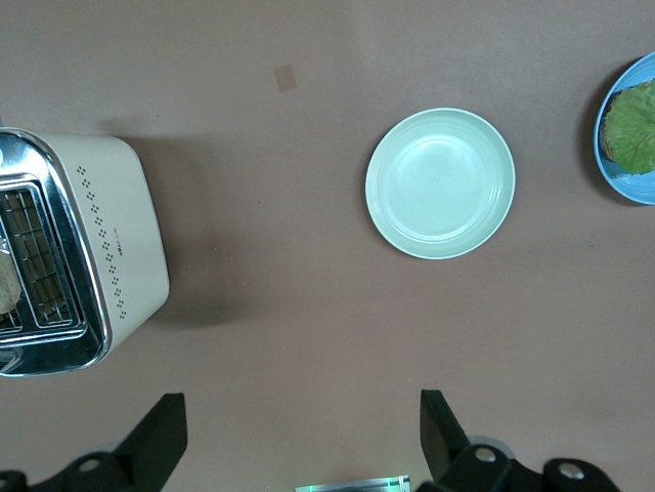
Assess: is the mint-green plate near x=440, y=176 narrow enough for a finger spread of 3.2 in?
no

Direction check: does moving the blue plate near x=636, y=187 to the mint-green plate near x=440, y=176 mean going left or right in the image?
left

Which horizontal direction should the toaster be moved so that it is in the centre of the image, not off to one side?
right

